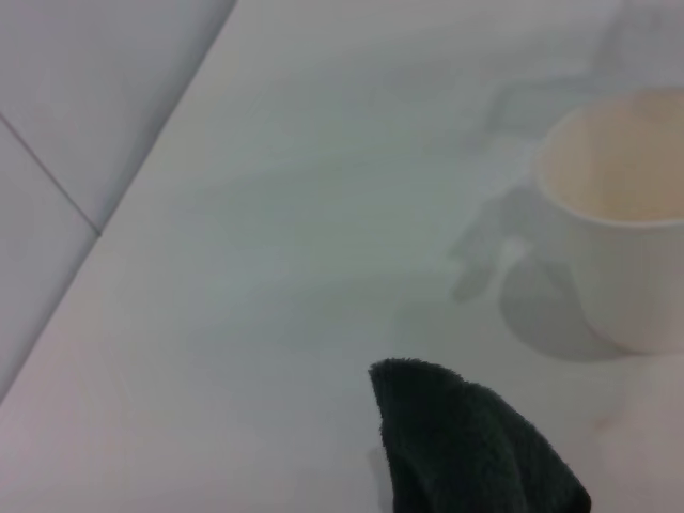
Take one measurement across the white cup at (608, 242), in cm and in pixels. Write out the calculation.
Real span ≈ 9.4 cm
Endpoints: (608, 99), (608, 339)
Span in the image = 339 - 99 = 240 px
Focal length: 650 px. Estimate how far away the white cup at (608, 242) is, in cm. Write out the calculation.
Distance = focal length · real span / span in the image = 650 · 9.4 / 240 = 25.5 cm
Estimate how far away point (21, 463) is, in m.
0.326
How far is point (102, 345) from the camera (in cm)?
36.9
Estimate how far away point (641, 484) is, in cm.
22.6
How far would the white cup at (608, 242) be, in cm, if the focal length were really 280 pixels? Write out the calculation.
Distance = focal length · real span / span in the image = 280 · 9.4 / 240 = 11.0 cm
